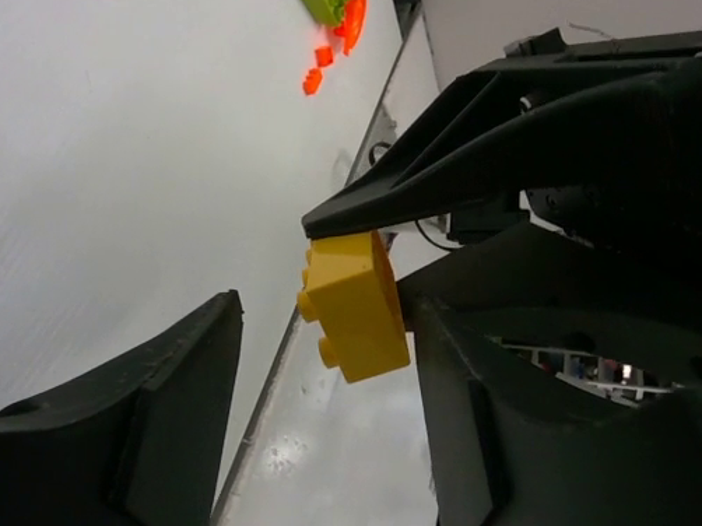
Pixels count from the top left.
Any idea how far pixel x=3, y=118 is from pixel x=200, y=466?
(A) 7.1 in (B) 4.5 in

A

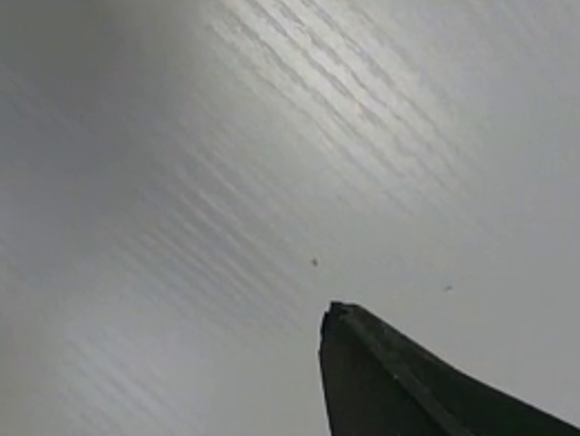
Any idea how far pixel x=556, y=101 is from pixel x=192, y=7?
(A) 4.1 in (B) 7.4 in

A

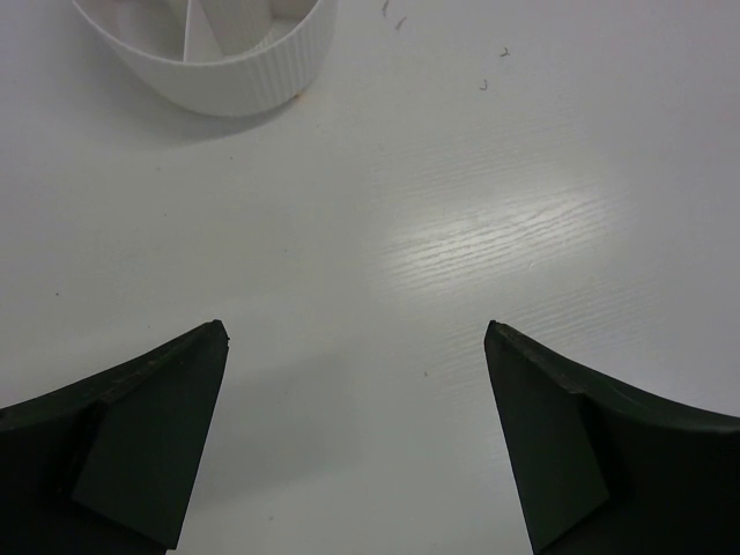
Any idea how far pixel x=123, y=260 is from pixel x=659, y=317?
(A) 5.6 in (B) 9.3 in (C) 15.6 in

C

